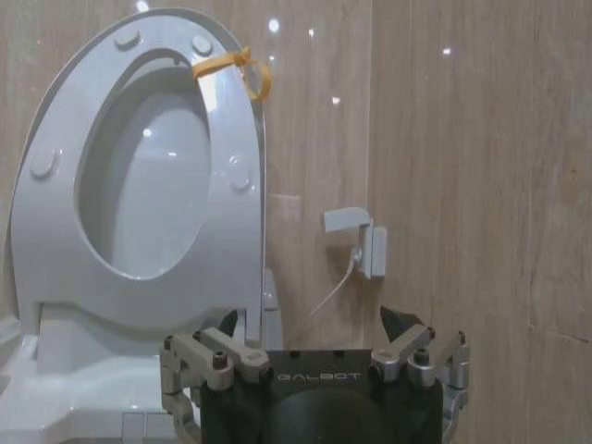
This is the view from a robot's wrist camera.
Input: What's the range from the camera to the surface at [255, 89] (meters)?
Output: Roughly 0.515 m from the viewpoint.
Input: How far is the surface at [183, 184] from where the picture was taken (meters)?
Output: Close to 0.542 m.
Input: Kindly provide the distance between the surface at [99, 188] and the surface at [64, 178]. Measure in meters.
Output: It's about 0.056 m.
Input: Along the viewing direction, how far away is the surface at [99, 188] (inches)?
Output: I'd say 19.6 in.
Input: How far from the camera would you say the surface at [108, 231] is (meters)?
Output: Depth: 0.502 m.
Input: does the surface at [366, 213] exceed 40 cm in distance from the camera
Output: yep
